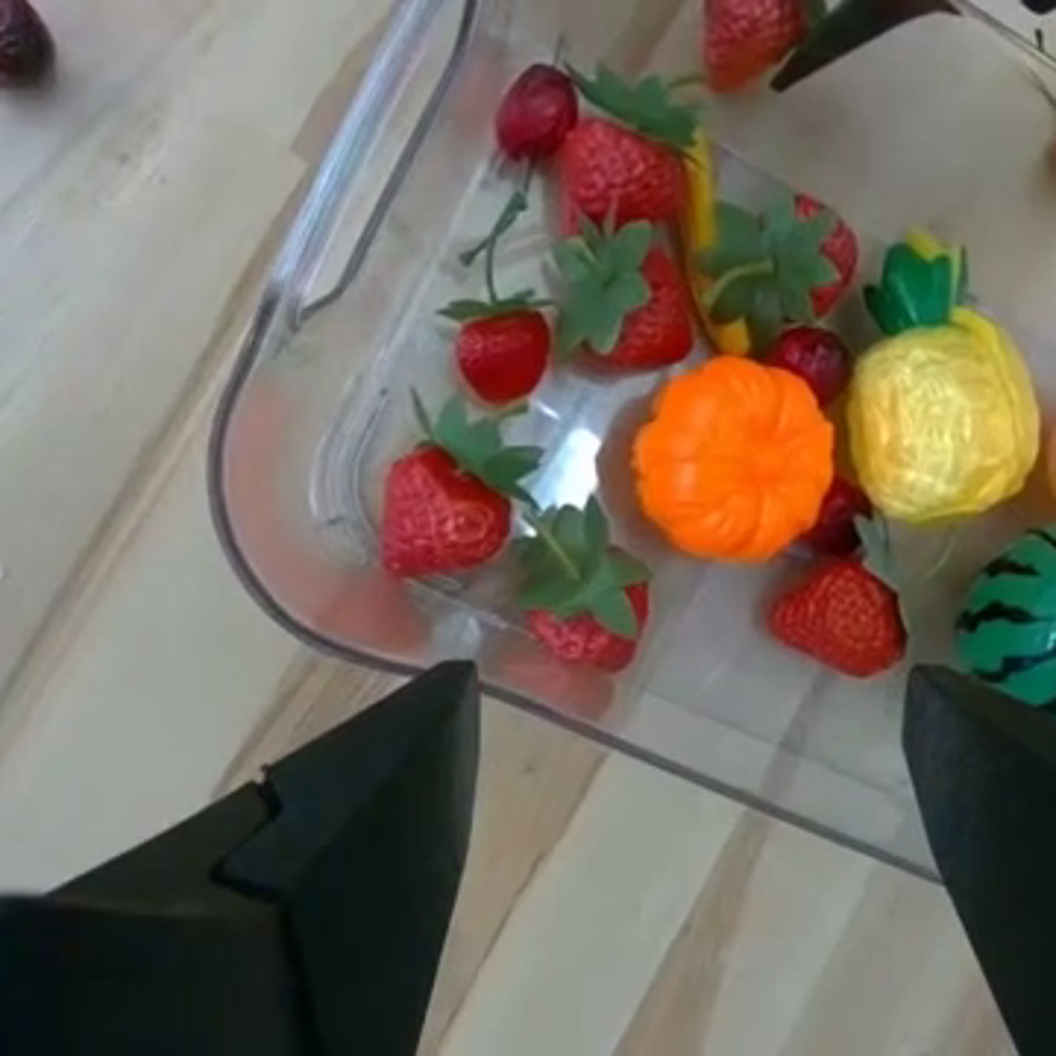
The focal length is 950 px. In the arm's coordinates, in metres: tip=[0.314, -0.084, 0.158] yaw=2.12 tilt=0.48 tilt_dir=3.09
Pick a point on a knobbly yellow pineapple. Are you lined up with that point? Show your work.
Knobbly yellow pineapple: pixel (937, 418)
Spot straight below the gripper: (486, 631)
Error right in the picture ~ 0.103 m
Error up in the picture ~ 0.054 m
Picture right, in the arm's axes = (cos(yaw), sin(yaw)) = (cos(2.12), sin(2.12)) = (-0.522, 0.853)
Picture up, in the arm's axes = (-sin(yaw), cos(yaw)) = (-0.853, -0.522)
Move = error right * picture right + error up * picture up = 0.103 * (-0.522, 0.853) + 0.054 * (-0.853, -0.522) = (-0.100, 0.060) m
Goal = tip + move = (0.314, -0.084) + (-0.100, 0.060) = (0.214, -0.024) m
Distance to move = sqrt((-0.100)**2 + 0.060**2) = 0.117 m
Lined up (within 0.02 m)? 0.117 >= 0.02, so no
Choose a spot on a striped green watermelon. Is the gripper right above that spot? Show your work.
Striped green watermelon: pixel (1051, 623)
Spot straight below the gripper: (486, 631)
Error right in the picture ~ 0.130 m
Error up in the picture ~ 0.004 m
Picture right, in the arm's axes = (cos(yaw), sin(yaw)) = (cos(2.12), sin(2.12)) = (-0.522, 0.853)
Picture up, in the arm's axes = (-sin(yaw), cos(yaw)) = (-0.853, -0.522)
Move = error right * picture right + error up * picture up = 0.130 * (-0.522, 0.853) + 0.004 * (-0.853, -0.522) = (-0.071, 0.109) m
Goal = tip + move = (0.314, -0.084) + (-0.071, 0.109) = (0.243, 0.025) m
Distance to move = sqrt((-0.071)**2 + 0.109**2) = 0.130 m
Lined up (within 0.02 m)? 0.130 >= 0.02, so no
